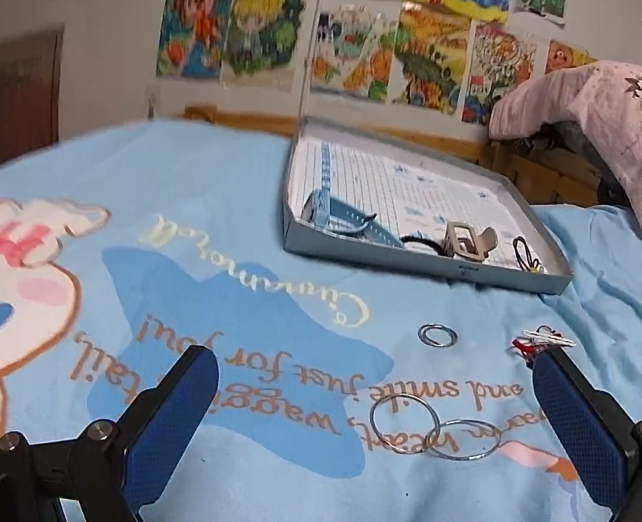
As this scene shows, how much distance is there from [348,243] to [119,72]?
128.1cm

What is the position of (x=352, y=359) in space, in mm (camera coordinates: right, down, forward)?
(21, 69, 259)

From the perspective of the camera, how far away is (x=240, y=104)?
1190 millimetres

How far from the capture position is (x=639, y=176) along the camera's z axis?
505 millimetres

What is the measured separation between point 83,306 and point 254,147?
0.32 metres

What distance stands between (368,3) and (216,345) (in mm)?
1217

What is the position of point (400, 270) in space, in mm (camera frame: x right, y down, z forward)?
(77, 9, 365)

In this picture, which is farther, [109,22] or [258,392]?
[109,22]

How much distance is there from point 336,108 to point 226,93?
38.2 centimetres

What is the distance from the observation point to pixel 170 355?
0.21 meters

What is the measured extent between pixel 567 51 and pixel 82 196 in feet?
5.13

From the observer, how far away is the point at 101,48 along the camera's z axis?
1069 millimetres

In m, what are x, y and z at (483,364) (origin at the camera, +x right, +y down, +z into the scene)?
(0.121, 0.081, 0.264)

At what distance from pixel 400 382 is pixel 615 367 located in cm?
20.6

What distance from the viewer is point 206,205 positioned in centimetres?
32.4

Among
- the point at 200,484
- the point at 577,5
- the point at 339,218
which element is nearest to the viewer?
the point at 200,484

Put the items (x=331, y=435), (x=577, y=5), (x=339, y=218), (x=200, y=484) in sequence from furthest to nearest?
1. (x=577, y=5)
2. (x=339, y=218)
3. (x=331, y=435)
4. (x=200, y=484)

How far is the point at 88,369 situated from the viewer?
16.4cm

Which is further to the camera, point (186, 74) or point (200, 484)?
point (186, 74)

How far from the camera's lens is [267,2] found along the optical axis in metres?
1.03

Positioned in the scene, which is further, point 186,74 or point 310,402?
point 186,74

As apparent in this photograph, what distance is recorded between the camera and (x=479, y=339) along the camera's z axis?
29.5 cm

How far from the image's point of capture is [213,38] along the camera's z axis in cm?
108.1
